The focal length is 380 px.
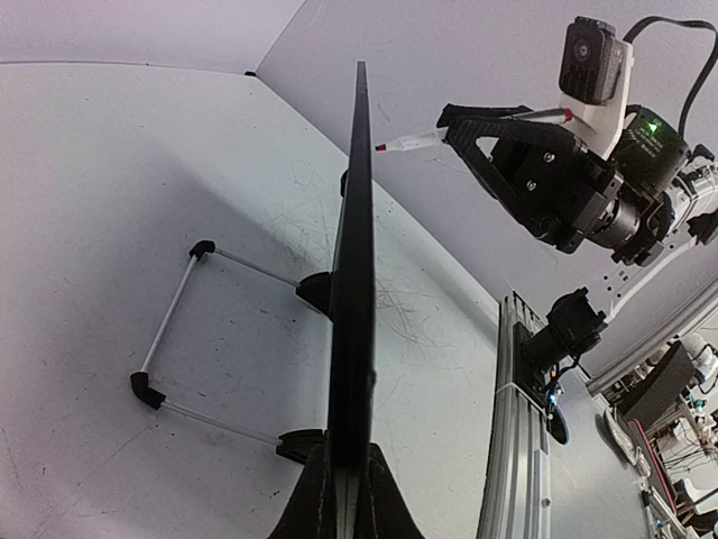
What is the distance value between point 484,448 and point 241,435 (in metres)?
0.28

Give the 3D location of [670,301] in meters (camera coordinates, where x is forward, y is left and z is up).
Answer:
(0.615, -0.687, -0.083)

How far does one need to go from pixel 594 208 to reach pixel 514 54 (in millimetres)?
570

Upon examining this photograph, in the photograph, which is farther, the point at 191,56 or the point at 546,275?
the point at 546,275

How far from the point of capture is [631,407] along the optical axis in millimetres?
933

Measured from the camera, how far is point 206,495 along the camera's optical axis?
183 mm

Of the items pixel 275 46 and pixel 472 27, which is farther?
pixel 275 46

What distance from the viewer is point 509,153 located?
0.750 ft

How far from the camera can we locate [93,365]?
19.1 cm

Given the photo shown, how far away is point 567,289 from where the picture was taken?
70.8cm

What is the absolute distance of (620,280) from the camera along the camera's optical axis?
465 mm

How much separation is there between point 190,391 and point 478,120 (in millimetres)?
242

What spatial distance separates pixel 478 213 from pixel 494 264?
110 millimetres

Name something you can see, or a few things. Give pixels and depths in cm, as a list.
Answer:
- red-tipped marker [422,139]: 20.6 cm

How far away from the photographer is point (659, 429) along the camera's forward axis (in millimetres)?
2132

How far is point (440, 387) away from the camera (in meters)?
0.41

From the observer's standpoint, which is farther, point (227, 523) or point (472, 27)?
point (472, 27)

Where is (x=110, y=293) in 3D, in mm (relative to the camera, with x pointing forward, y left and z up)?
(232, 168, -22)
